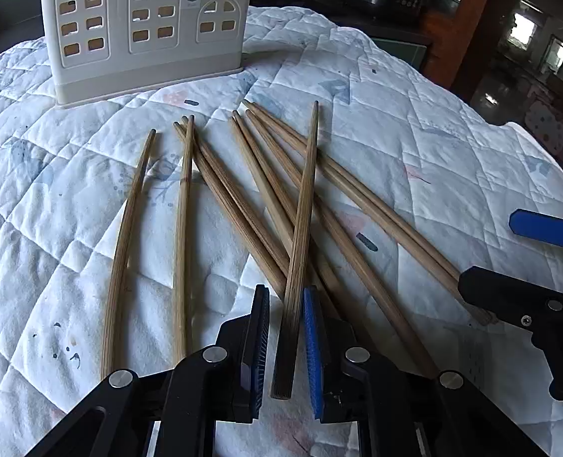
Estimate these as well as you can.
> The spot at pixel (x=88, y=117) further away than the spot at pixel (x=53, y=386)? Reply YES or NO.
YES
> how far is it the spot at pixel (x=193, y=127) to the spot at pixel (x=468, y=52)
1061 mm
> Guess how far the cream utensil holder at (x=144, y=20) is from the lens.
189 mm
